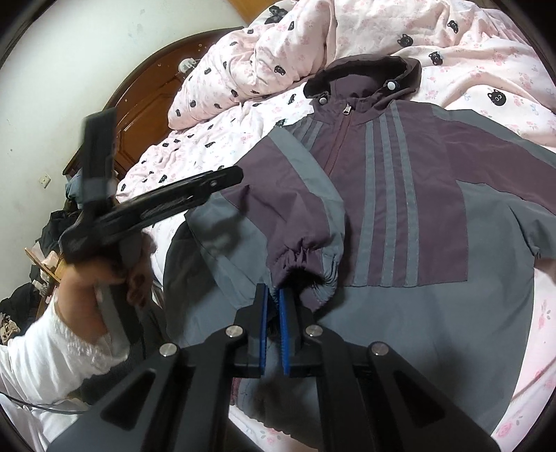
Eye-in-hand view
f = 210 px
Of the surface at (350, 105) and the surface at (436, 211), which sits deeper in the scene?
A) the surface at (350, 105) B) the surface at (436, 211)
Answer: A
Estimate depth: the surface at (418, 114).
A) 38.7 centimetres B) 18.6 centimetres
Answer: B
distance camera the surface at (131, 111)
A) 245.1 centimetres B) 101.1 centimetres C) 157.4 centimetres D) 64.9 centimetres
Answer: B
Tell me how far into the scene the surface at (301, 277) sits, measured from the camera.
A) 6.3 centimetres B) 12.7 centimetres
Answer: B
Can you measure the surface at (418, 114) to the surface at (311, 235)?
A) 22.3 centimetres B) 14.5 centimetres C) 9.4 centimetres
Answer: A
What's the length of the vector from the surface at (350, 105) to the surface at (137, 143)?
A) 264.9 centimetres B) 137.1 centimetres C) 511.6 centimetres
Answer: B
